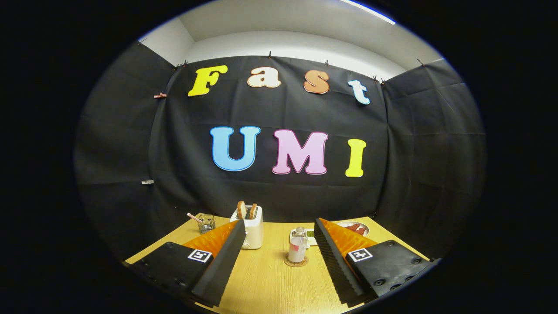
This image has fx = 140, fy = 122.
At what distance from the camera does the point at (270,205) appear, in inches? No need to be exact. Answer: Approximately 33 in.
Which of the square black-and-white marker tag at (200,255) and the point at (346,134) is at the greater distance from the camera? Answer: The point at (346,134).
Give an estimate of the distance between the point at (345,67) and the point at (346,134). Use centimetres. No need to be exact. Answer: Approximately 86 cm.
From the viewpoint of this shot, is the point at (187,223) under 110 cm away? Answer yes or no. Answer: Yes.
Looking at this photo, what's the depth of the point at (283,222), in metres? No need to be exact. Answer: Approximately 0.86 m.
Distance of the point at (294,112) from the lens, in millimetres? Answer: Approximately 876 mm.
